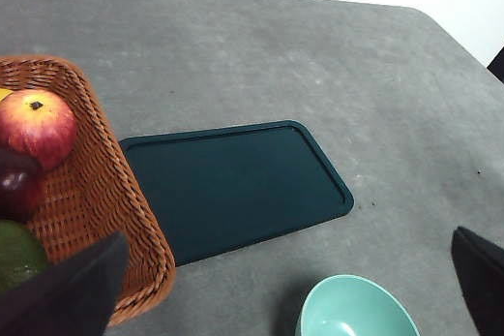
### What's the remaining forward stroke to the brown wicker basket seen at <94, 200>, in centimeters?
25.9

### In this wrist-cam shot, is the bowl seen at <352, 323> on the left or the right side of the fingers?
right

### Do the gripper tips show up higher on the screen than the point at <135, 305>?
Yes

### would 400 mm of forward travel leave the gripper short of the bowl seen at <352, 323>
No

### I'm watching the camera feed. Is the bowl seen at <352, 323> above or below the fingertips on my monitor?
Below

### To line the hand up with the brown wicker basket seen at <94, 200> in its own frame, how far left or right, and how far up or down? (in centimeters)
18.5 to the left, 13.0 down

